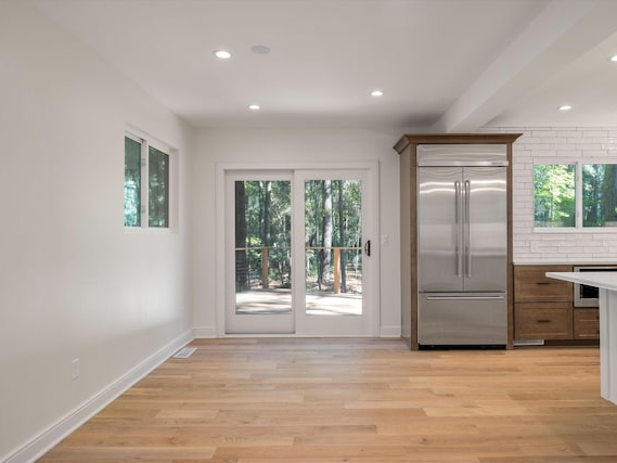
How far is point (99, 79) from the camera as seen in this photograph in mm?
3200

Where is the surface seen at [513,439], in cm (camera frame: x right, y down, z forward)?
(118, 120, 258)

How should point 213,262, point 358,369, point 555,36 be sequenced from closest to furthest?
1. point 555,36
2. point 358,369
3. point 213,262

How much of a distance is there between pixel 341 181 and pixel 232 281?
5.71 ft

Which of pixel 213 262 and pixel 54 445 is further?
pixel 213 262

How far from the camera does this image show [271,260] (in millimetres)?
5380

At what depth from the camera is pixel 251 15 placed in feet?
8.58

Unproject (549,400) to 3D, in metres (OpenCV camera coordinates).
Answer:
(1.72, 1.21, 3.19)

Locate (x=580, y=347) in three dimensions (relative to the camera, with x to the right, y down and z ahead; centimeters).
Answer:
(286, 122, 467)

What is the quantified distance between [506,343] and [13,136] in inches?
176

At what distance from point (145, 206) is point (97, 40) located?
58.5 inches

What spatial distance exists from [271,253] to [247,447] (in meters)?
2.99

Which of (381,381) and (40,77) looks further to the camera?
(381,381)

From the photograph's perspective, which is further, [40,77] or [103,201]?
[103,201]

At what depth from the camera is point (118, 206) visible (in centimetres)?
343

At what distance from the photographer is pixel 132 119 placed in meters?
3.73

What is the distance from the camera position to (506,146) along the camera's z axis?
4.58 meters

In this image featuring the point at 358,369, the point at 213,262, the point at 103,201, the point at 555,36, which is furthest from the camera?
the point at 213,262

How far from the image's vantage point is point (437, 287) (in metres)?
4.60

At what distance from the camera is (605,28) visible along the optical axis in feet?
7.38

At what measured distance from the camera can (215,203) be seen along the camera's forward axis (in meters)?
5.33

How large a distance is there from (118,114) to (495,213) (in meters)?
3.58

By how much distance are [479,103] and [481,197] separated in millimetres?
1211
